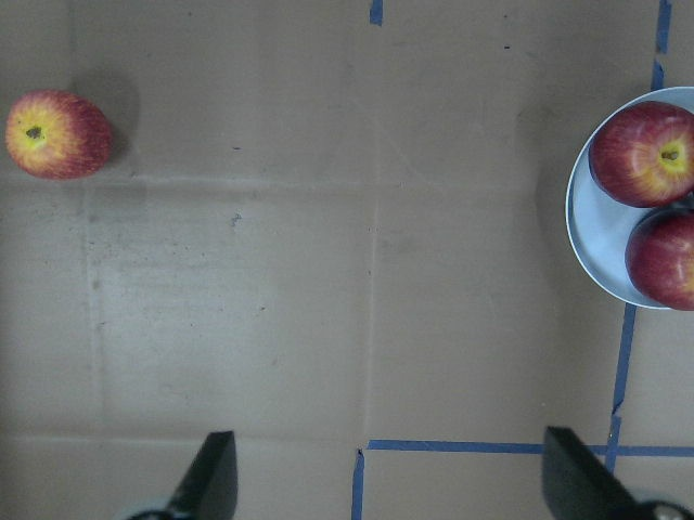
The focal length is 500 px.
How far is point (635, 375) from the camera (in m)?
0.46
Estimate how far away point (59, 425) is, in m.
0.47
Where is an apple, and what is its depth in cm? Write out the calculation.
Position in the image: (56, 132)
Endpoints: (58, 90), (58, 179)
Size in pixels = 179 - 90 = 89 px
Physical size ~ 6.5 cm
Distance from the camera = focal length * physical size / size in pixels = 500 * 6.5 / 89 = 36.5 cm
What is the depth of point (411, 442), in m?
0.47
